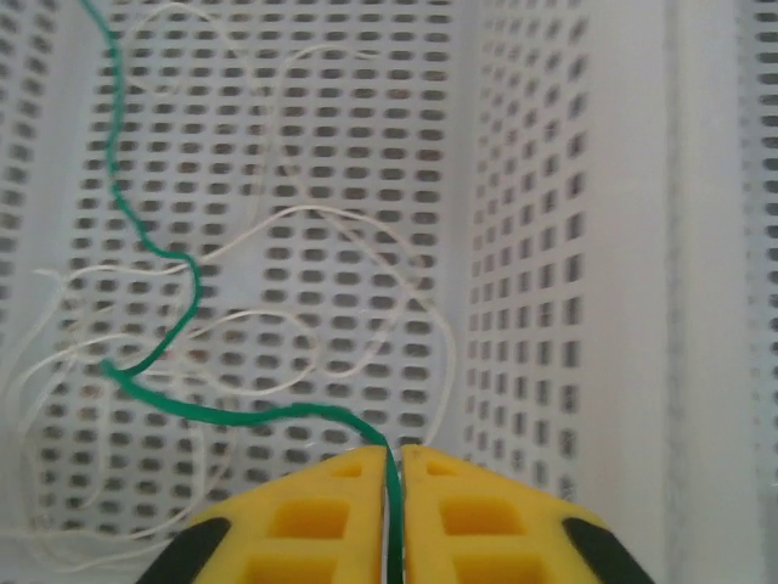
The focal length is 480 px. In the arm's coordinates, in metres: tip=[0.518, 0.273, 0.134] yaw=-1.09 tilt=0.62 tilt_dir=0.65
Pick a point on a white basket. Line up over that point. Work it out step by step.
White basket: pixel (554, 146)
Going straight down, the gripper lands at: (424, 413)
Gap right in the image ≈ 0.041 m
Gap up in the image ≈ 0.078 m
Image right, in the arm's axes = (cos(yaw), sin(yaw)) = (cos(-1.09), sin(-1.09)) = (0.462, -0.887)
Image up, in the arm's axes = (-sin(yaw), cos(yaw)) = (0.887, 0.462)
Move = gap right · image right + gap up · image up = 0.041 · (0.462, -0.887) + 0.078 · (0.887, 0.462) = (0.088, 0.000) m
Goal = tip + move = (0.518, 0.273) + (0.088, 0.000) = (0.606, 0.273) m
Length of the move = √(0.088² + 0.000²) = 0.088 m
Lined up before the move (within 0.02 m)? 0.088 ≥ 0.02, so no
